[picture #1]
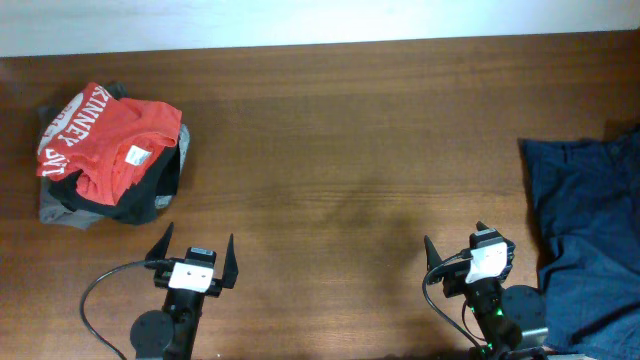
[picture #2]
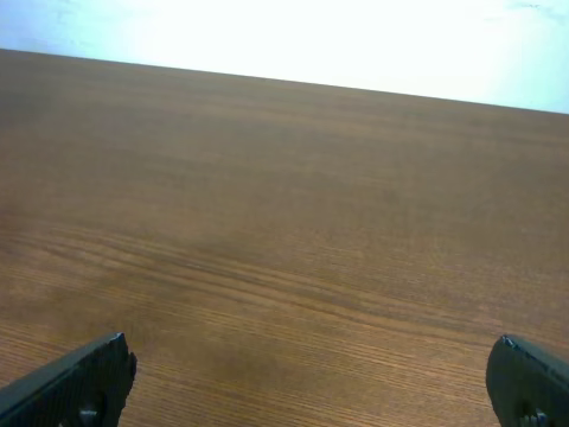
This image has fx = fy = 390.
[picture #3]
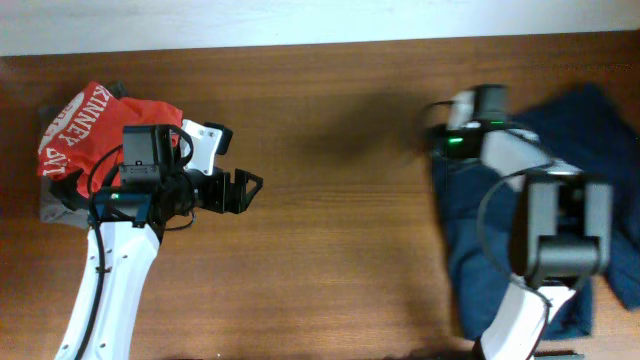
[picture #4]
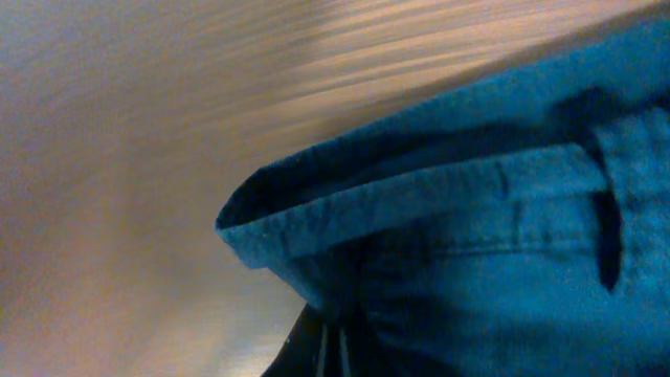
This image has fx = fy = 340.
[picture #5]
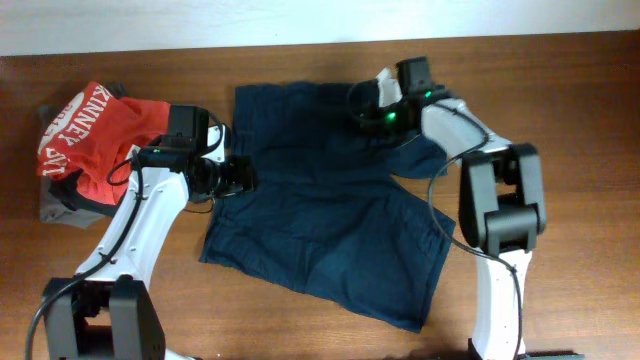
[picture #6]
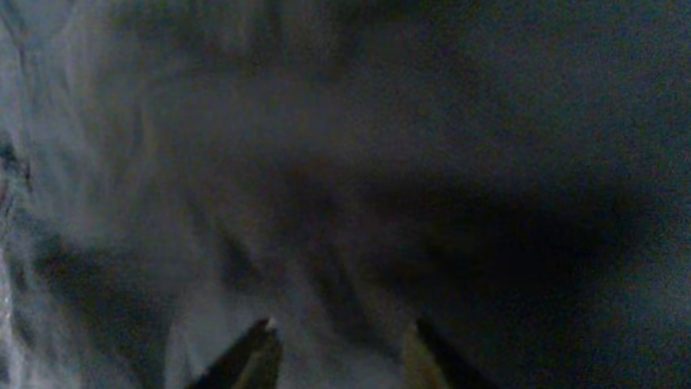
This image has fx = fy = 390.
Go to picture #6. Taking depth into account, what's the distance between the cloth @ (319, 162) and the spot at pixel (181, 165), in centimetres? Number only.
7.3
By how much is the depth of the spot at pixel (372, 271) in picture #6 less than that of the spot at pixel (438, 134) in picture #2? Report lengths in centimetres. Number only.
36.8
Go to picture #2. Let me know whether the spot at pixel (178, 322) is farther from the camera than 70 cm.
no
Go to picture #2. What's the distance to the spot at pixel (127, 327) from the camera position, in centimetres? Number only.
27.7
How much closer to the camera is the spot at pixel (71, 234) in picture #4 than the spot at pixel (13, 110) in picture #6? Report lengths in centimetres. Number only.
13.5
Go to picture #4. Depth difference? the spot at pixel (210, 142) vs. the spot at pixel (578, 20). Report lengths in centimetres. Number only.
3.1
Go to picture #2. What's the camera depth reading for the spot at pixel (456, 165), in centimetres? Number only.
42.8
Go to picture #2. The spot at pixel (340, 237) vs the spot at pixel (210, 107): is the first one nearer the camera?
yes
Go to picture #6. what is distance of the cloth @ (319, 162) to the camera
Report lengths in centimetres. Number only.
12.4
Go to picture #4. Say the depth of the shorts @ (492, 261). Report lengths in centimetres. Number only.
9.2
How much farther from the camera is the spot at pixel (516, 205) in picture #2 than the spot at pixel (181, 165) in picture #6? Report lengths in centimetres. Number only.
20.9
